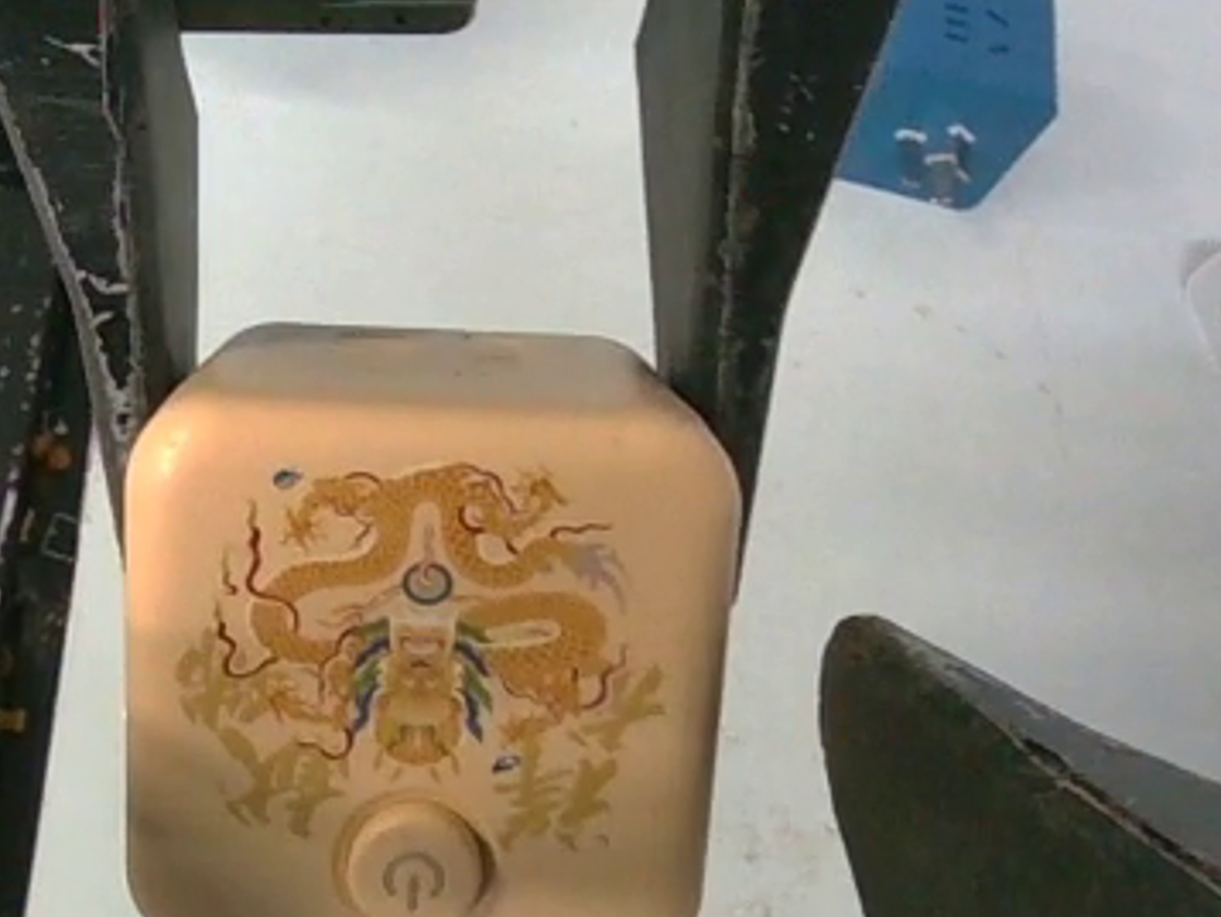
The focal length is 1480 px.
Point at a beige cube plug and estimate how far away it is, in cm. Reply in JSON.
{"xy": [429, 508], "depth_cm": 13.2}
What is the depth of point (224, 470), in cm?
13.2
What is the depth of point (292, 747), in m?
0.136
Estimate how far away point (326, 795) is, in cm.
13.7
